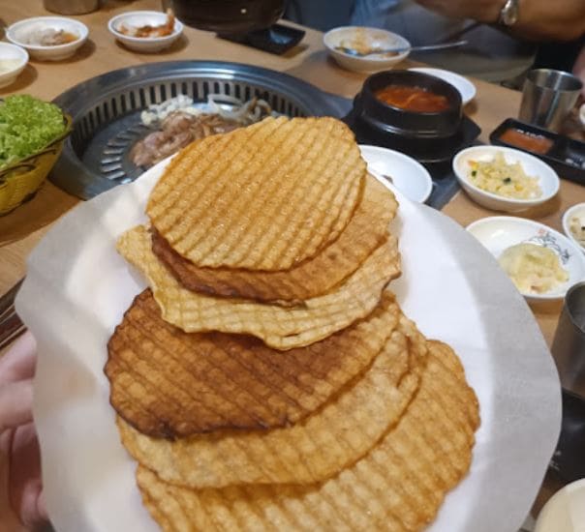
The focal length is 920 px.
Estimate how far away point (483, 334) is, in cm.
69.3
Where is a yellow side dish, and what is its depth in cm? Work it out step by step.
Location: (504, 178)
Edges: (469, 165), (541, 192)
Span in the image = sqrt((541 - 469)^2 + (192 - 165)^2) = 77 px
Actual span ≈ 8.2 cm
Distance from the camera = focal length * actual span / span in the image = 920 * 8.2 / 77 = 98.0 cm
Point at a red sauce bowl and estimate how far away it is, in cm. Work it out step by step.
Location: (405, 115)
Edges: (356, 98), (461, 113)
Span in the image = sqrt((461 - 356)^2 + (113 - 98)^2) = 106 px
Actual span ≈ 11.5 cm
Distance from the camera = focal length * actual span / span in the image = 920 * 11.5 / 106 = 99.8 cm
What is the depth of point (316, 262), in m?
0.70
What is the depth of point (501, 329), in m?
0.69
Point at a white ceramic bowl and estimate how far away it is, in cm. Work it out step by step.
Location: (509, 158)
Edges: (453, 167), (558, 188)
Span in the image = sqrt((558 - 453)^2 + (188 - 167)^2) = 107 px
Actual span ≈ 11.4 cm
Distance from the camera = focal length * actual span / span in the image = 920 * 11.4 / 107 = 98.0 cm
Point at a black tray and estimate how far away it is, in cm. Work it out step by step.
Location: (268, 39)
Edges: (220, 38), (304, 35)
Span in the image = sqrt((304 - 220)^2 + (38 - 35)^2) = 84 px
Actual span ≈ 11.1 cm
Distance from the camera = focal length * actual span / span in the image = 920 * 11.1 / 84 = 121.6 cm
